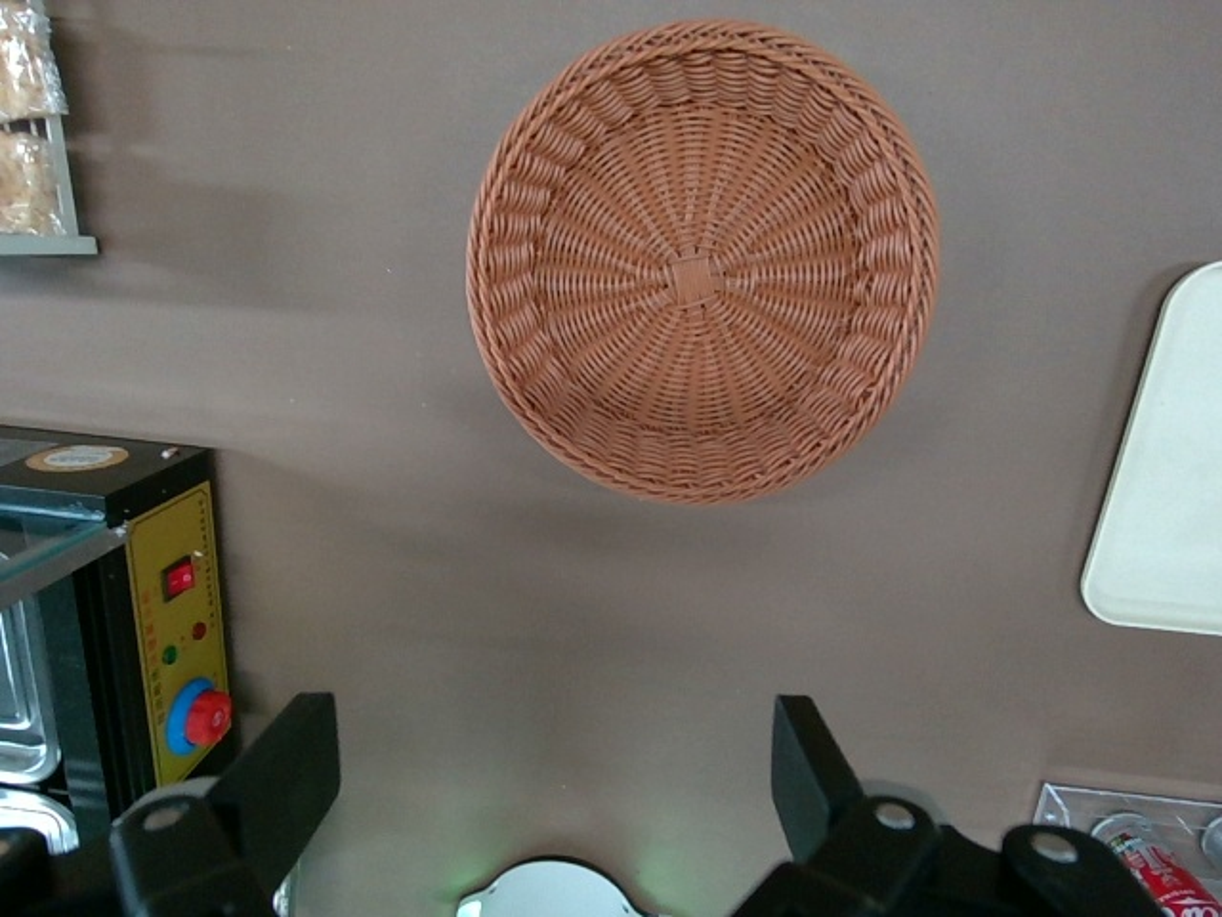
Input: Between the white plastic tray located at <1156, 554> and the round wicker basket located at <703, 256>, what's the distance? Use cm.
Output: approx 39.9 cm
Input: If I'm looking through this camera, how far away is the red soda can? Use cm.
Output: 60.0 cm from the camera.
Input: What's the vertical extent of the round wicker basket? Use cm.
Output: Its top is 6.0 cm up.
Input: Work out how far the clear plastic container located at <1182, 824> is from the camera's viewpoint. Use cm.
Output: It's roughly 60.4 cm from the lens.
